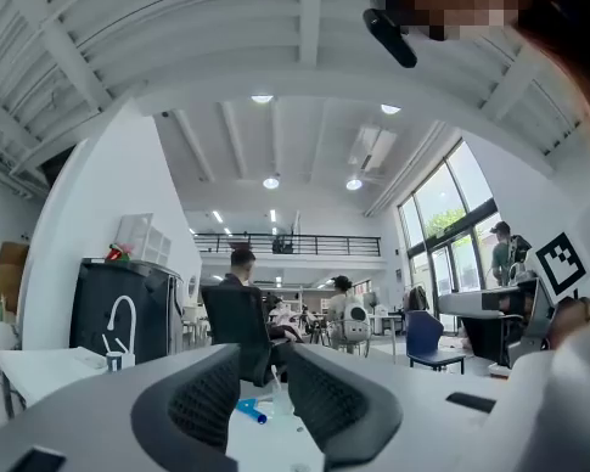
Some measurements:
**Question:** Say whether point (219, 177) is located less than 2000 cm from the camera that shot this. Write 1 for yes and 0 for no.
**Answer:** 1

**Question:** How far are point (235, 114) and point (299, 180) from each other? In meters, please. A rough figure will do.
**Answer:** 3.74 m

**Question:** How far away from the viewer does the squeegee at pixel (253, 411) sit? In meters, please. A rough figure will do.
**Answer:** 0.45 m

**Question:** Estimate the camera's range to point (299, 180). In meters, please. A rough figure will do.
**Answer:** 7.93 m

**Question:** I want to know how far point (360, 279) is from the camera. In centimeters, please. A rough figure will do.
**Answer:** 791 cm

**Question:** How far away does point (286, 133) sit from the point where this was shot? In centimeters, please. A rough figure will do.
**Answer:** 578 cm

